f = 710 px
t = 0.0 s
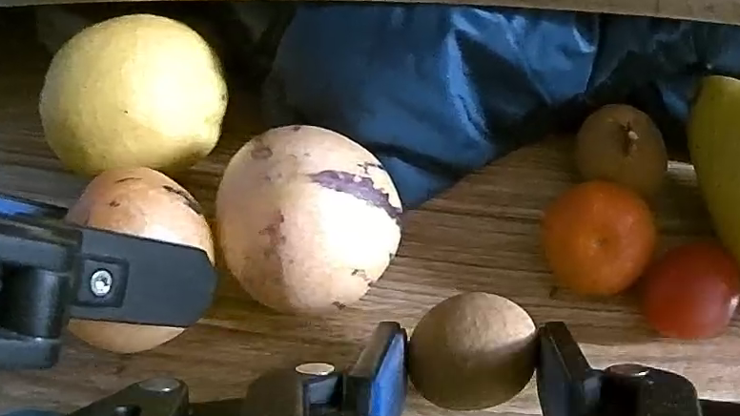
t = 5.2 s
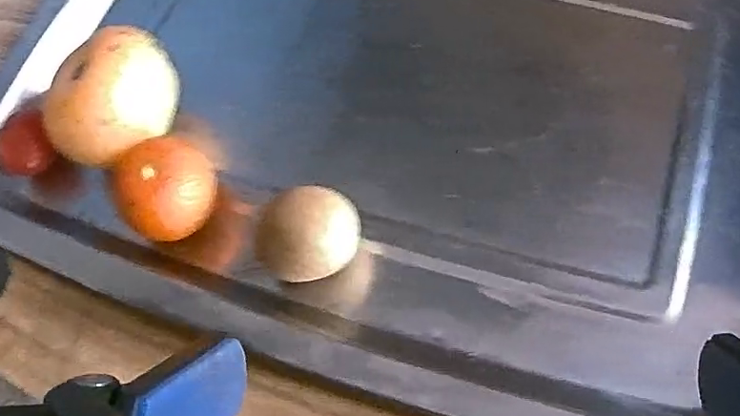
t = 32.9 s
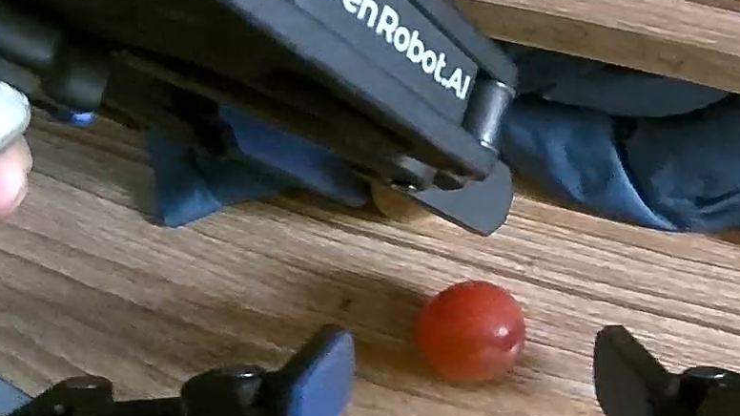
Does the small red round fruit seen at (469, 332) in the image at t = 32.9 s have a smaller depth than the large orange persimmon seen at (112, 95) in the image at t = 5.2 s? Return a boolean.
True

